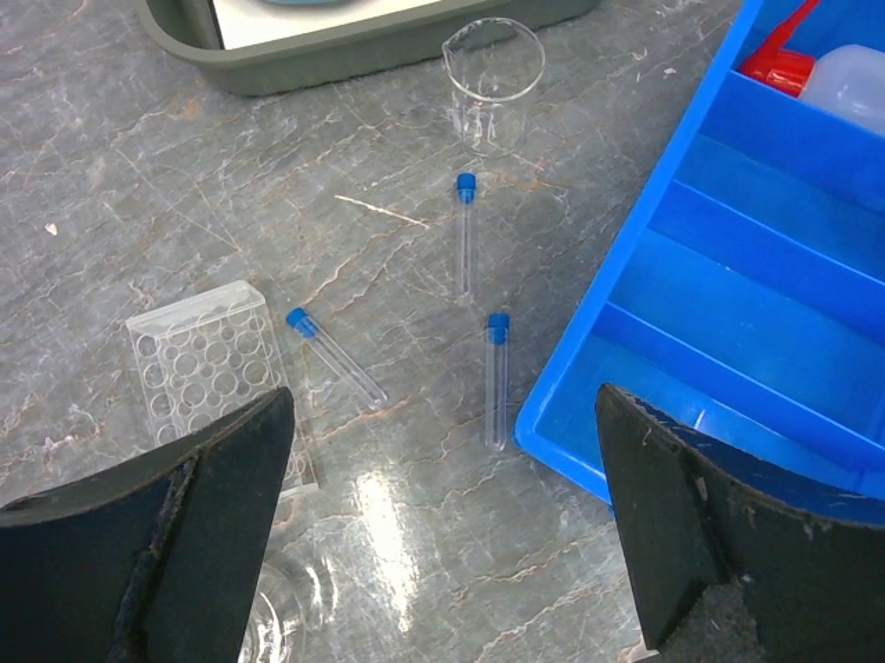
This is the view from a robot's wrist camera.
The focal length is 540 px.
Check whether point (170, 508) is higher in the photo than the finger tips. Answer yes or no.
no

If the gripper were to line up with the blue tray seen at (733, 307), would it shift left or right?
right

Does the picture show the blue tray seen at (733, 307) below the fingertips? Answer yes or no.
no

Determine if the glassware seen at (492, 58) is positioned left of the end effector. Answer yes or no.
no

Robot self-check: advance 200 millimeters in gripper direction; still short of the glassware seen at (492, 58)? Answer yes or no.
yes

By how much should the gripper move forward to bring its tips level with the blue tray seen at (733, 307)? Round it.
roughly 0.15 meters

